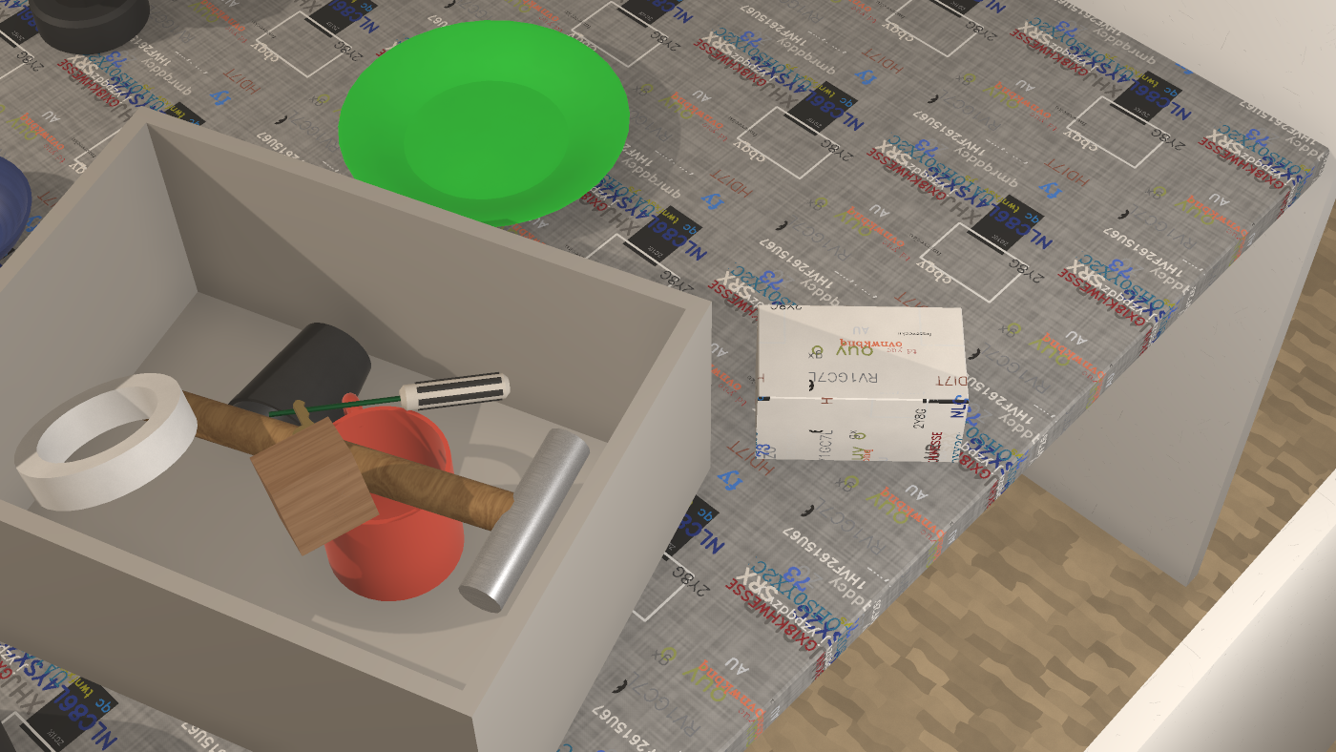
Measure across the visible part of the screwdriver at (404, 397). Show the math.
Actual size ≈ 12.3 cm
Opposite edges: (308, 410), (508, 384)
Apparent size = √((508 - 308)² + (410 - 384)²) = 202 px
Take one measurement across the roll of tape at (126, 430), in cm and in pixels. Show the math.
Actual size ≈ 10.3 cm
Opposite edges: (25, 485), (186, 399)
Apparent size = √((186 - 25)² + (485 - 399)²) = 183 px
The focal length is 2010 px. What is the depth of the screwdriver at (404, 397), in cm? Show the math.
Distance = focal length × actual size / apparent size = 2010 × 12.3 / 202 = 122.4 cm
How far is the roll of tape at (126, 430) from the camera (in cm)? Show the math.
Distance = focal length × actual size / apparent size = 2010 × 10.3 / 183 = 113.1 cm
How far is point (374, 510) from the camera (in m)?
1.150
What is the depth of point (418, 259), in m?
1.264
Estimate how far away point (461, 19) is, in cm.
158.6
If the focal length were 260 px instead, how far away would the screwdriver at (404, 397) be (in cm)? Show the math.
Distance = focal length × actual size / apparent size = 260 × 12.3 / 202 = 15.8 cm
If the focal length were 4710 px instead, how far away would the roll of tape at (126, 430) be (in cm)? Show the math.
Distance = focal length × actual size / apparent size = 4710 × 10.3 / 183 = 265.1 cm
